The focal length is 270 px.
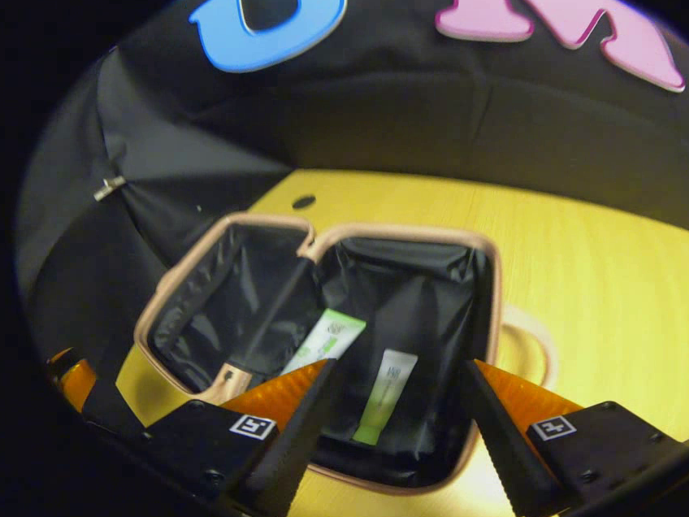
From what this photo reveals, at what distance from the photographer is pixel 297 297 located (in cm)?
29.7

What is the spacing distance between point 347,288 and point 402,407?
0.189 metres

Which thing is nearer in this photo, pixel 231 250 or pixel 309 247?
pixel 309 247

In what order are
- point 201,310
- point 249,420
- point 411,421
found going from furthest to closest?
point 201,310 → point 411,421 → point 249,420

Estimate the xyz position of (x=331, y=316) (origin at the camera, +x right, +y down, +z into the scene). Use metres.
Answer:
(-0.018, 0.080, 0.312)

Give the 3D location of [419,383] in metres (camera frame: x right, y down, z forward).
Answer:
(0.071, 0.147, 0.232)

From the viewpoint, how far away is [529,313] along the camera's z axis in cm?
25.5

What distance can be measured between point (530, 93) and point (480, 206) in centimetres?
25.0

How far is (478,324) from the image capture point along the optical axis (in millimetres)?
232

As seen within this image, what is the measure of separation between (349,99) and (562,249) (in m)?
0.443

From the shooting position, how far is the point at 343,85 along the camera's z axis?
13.19 inches

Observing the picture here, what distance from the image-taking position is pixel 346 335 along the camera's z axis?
28.9 cm

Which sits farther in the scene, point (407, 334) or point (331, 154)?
point (331, 154)

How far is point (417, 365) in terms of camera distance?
248mm

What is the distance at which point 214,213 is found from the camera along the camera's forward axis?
2.252 feet

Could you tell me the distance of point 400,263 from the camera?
0.331m

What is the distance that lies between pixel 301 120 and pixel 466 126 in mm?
308
